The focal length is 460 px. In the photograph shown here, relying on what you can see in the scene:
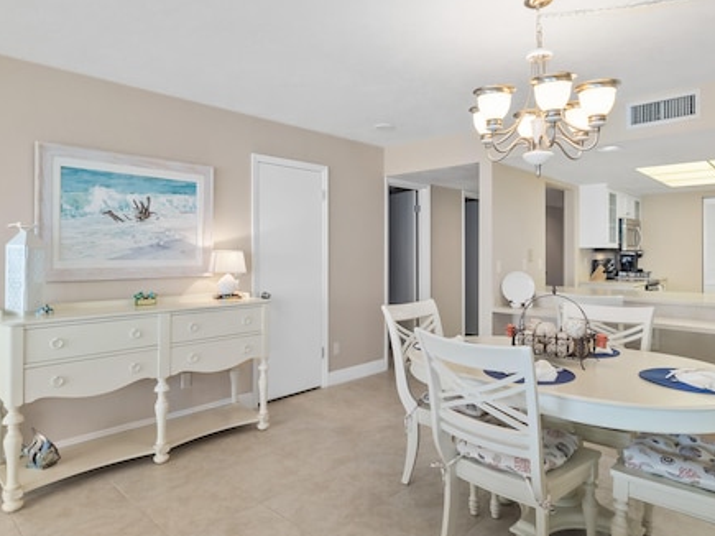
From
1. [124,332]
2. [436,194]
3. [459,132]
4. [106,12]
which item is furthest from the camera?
[436,194]

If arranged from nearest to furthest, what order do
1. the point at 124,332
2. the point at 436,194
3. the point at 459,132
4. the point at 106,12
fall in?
the point at 106,12
the point at 124,332
the point at 459,132
the point at 436,194

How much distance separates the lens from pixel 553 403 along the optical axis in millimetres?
1658

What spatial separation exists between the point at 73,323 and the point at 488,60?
2665mm

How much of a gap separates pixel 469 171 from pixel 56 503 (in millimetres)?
3985

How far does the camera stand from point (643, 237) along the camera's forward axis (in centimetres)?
647

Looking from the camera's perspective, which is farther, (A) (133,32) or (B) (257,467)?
(B) (257,467)

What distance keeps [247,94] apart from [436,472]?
275 cm

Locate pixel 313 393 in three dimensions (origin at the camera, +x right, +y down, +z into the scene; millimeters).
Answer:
(-387, 1112, 4163)

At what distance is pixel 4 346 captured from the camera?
2.38m

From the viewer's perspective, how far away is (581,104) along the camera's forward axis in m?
1.94

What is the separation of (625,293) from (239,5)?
3.69 meters

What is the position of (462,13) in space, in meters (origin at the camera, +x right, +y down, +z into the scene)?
(0.49, -1.17, 2.06)

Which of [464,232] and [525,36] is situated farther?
[464,232]

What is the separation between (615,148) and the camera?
3379mm

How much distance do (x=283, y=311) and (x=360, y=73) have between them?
209 centimetres

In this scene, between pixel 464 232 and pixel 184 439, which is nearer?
pixel 184 439

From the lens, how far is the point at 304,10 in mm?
2081

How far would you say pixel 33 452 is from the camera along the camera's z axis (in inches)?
101

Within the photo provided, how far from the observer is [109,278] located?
303cm

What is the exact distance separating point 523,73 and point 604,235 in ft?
10.4

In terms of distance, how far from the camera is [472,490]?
7.23ft

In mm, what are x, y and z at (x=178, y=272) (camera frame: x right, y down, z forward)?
(-1263, 23, 3329)
